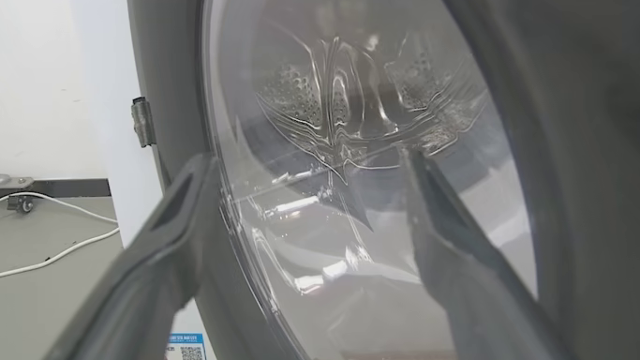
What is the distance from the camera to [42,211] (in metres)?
1.15

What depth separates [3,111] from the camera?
1.07 meters

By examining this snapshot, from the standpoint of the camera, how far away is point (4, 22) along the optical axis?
3.140 feet

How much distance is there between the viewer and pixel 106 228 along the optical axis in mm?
1072

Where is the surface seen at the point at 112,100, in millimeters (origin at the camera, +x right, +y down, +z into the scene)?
(-207, -79, 449)

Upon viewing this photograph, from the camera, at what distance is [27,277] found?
37.18 inches

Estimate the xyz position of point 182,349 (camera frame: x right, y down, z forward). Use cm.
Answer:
(-18.2, 22.1, 62.0)

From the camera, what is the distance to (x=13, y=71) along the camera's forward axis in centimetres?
101.7

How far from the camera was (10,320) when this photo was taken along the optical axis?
0.84 m

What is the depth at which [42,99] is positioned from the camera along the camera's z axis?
41.53 inches

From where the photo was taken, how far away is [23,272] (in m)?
0.95

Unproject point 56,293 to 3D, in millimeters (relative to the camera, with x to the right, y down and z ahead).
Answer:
(-511, 220, 899)
